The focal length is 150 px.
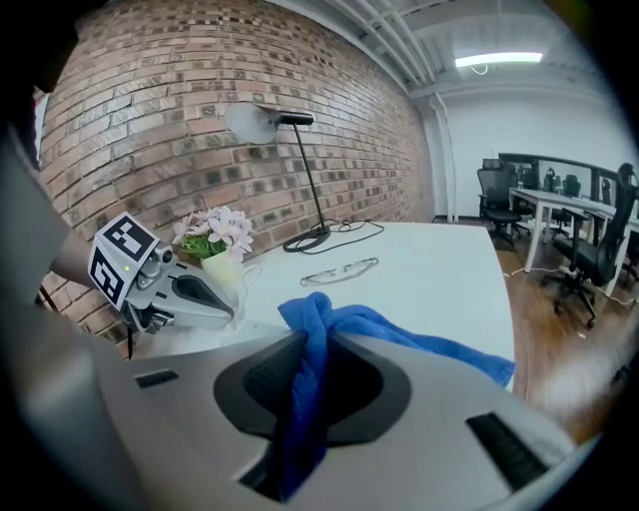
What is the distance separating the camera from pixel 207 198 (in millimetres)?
376

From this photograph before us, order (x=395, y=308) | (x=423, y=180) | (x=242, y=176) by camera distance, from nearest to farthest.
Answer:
(x=395, y=308), (x=242, y=176), (x=423, y=180)

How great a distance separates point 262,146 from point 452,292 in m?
0.655

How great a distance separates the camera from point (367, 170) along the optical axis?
891 mm

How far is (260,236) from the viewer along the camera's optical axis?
51.1 centimetres

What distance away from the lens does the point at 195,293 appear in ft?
0.586

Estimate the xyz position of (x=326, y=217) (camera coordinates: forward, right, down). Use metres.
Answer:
(0.710, 0.040, -0.176)

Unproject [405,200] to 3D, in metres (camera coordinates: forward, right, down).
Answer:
(1.411, 0.924, -0.567)

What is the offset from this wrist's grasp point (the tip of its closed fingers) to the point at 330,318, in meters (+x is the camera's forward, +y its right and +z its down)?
(0.000, 0.016, -0.004)

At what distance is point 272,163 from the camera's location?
492 mm

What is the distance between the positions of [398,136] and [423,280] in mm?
1768

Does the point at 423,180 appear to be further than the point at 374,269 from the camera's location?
Yes

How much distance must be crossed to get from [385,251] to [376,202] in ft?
2.672

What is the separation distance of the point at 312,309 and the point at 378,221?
1086mm

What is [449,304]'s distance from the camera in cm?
14.4

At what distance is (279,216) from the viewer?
54.7 cm

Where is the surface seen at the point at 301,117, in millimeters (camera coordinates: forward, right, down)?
(420, -62, -483)

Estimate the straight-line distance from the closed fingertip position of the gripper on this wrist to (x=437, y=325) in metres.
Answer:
0.138

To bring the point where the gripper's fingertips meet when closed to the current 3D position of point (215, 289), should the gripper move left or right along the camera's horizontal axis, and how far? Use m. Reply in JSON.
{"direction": "left", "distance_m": 0.142}

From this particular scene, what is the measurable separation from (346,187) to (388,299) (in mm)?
730

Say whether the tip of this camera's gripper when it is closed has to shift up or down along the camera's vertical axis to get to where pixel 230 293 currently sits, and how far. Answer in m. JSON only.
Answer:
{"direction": "down", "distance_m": 0.034}

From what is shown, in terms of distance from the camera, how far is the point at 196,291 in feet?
0.585

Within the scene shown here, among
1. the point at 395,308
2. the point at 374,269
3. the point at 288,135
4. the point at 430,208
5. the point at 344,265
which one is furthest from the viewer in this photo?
the point at 430,208

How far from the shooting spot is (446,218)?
2.609 m

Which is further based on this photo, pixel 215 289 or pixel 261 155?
pixel 261 155

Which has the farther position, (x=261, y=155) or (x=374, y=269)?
(x=261, y=155)

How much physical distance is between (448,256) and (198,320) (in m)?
0.420
